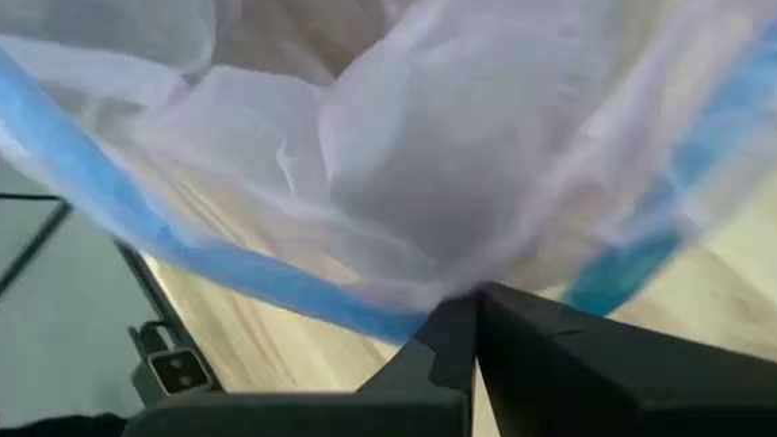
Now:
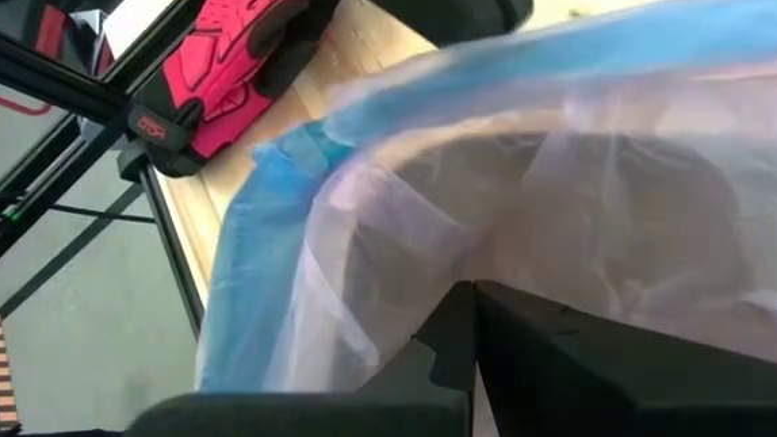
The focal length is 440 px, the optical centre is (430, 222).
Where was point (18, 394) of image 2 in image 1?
out of view
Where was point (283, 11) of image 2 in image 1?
out of view
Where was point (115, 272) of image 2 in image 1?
[65, 285]
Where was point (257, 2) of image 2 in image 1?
out of view
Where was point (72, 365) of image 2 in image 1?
[35, 384]
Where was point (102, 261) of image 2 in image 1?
[48, 277]
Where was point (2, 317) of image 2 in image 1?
out of view
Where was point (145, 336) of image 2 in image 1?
[107, 340]
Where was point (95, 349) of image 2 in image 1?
[57, 363]
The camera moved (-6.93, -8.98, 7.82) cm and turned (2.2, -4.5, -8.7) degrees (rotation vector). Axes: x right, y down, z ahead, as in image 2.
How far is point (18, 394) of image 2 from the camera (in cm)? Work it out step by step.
Match in image 1: out of view, so can't triangulate
Depth by eye ~ 170.6 cm
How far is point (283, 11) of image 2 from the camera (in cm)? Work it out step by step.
Match in image 1: out of view, so can't triangulate
Depth by eye ~ 35.3 cm
